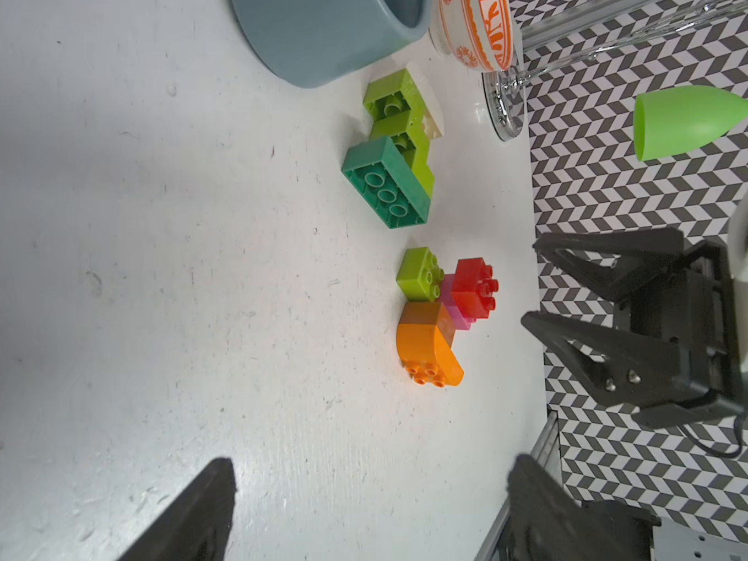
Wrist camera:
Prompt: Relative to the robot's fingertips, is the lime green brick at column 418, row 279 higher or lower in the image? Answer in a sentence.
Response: The lime green brick at column 418, row 279 is higher in the image.

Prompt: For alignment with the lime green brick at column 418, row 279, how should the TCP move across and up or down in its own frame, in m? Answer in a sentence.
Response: The sideways and vertical offset from the gripper's axis to the lime green brick at column 418, row 279 is 0.049 m right and 0.054 m down.

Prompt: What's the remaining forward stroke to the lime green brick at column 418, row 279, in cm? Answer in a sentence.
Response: Moving straight along its axis, the tool tip reaches the level of the lime green brick at column 418, row 279 after 18.1 cm.

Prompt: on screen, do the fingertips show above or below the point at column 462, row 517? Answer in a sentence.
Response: The fingertips appear above the point at column 462, row 517 in the picture.

